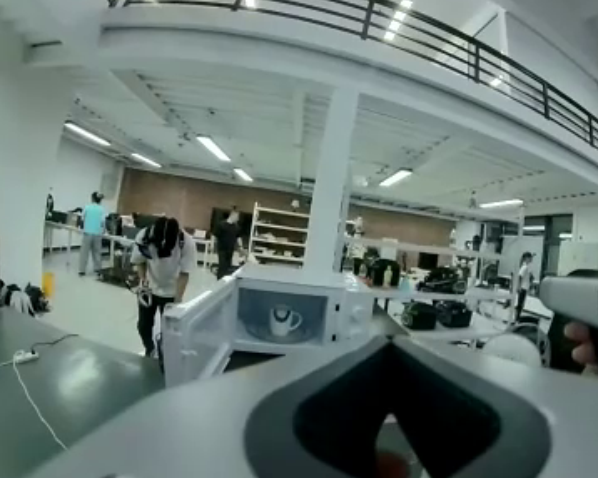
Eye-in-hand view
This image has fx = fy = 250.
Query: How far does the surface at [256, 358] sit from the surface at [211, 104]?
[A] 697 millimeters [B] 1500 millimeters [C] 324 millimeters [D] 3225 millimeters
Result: D
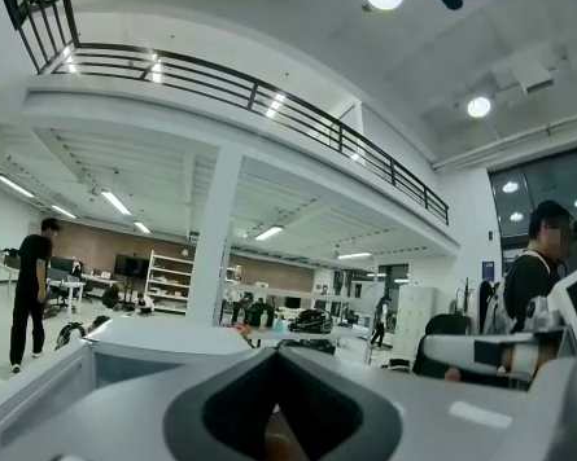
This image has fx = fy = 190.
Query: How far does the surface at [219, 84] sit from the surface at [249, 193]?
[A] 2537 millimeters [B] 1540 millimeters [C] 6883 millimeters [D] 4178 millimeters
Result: B
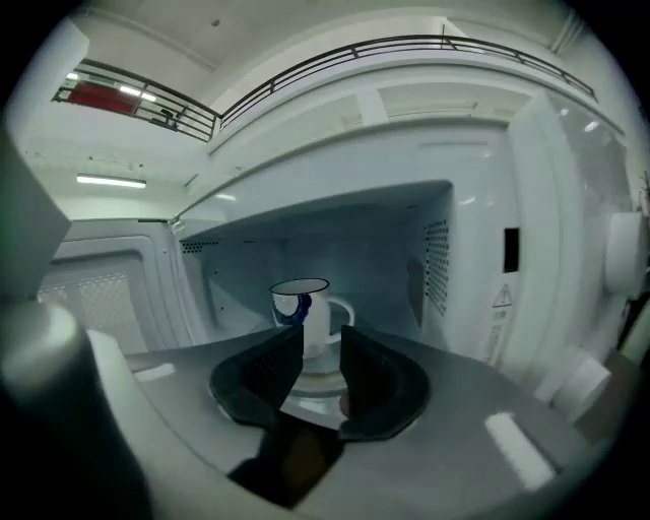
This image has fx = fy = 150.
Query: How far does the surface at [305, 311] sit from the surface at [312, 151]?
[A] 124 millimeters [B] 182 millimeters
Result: A
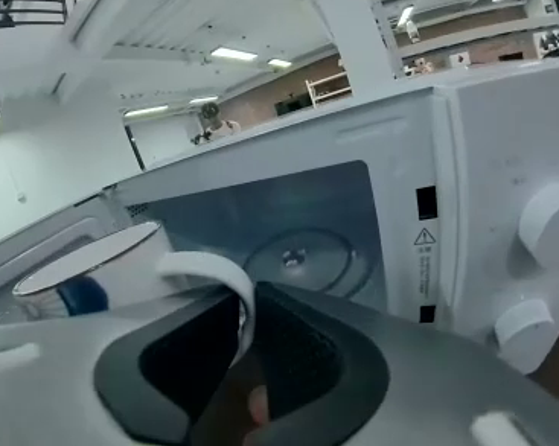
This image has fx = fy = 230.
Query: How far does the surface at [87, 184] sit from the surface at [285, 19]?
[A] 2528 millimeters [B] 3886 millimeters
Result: B
